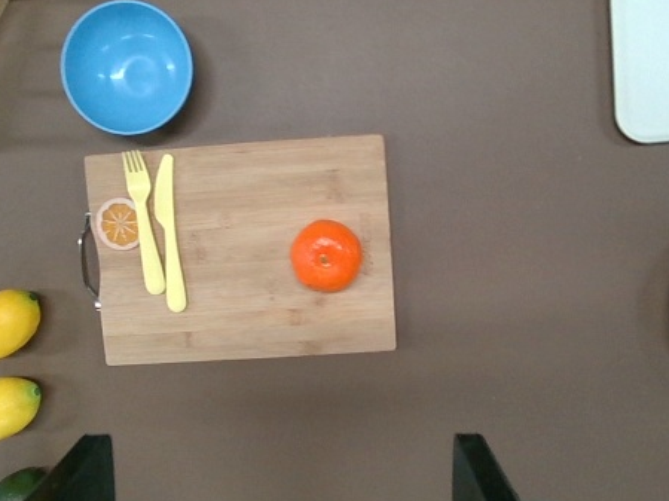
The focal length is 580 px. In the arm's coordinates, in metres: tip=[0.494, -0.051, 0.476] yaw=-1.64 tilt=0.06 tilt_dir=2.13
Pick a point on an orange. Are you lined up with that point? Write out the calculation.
Orange: pixel (324, 251)
Where the gripper would land: (332, 240)
Gap right in the image ~ -0.008 m
Gap up in the image ~ -0.012 m
Image right, in the arm's axes = (cos(yaw), sin(yaw)) = (cos(-1.64), sin(-1.64)) = (-0.069, -0.998)
Image up, in the arm's axes = (-sin(yaw), cos(yaw)) = (0.998, -0.069)
Move = gap right * image right + gap up * image up = -0.008 * (-0.069, -0.998) + (-0.012) * (0.998, -0.069) = (-0.011, 0.009) m
New position = tip + move = (0.494, -0.051) + (-0.011, 0.009) = (0.483, -0.042) m
Length of the move = sqrt((-0.011)**2 + 0.009**2) = 0.014 m
Lined up (within 0.02 m)? 0.014 < 0.02, so yes
